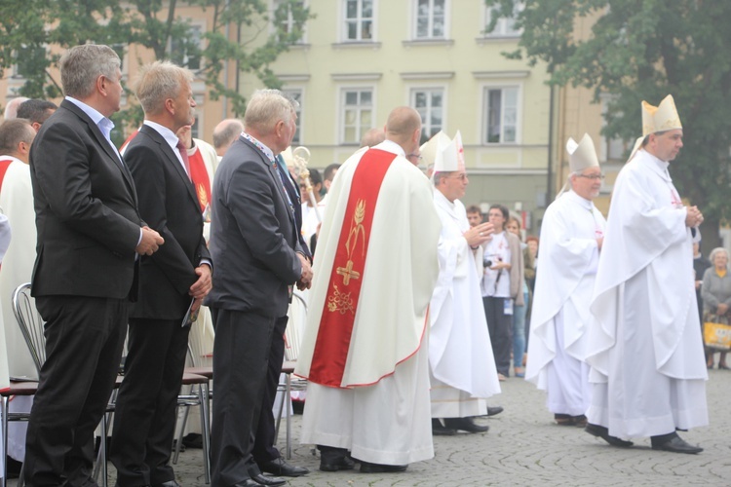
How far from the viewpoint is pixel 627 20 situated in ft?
103

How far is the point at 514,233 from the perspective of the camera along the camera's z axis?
54.1ft

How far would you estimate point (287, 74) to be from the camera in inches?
1628

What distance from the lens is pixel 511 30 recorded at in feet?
127

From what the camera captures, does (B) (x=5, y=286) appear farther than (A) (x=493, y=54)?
No

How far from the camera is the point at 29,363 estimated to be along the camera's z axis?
22.7 ft

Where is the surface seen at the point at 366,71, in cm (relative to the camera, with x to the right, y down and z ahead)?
(5, -559, 4022)

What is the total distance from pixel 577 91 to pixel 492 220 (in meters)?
23.2

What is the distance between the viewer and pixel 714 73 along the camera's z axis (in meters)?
30.9

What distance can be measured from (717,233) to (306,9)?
13.3m

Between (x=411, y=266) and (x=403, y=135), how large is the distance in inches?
34.8

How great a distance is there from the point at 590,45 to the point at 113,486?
87.5 ft

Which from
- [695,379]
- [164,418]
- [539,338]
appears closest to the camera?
[164,418]

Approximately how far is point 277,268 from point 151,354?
76cm

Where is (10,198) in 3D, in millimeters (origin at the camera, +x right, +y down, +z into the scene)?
(-2022, -258, 7047)

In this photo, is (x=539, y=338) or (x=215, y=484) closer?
(x=215, y=484)

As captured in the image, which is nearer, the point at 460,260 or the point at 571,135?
the point at 460,260

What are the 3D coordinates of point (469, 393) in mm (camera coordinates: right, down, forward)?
(772, 1119, 9203)

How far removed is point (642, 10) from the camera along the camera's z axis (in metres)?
30.6

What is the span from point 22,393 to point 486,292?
9.85 meters

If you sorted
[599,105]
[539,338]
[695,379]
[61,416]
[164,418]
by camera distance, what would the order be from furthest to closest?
[599,105]
[539,338]
[695,379]
[164,418]
[61,416]

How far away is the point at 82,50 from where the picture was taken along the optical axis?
5551 mm

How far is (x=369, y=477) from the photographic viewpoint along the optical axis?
6992mm
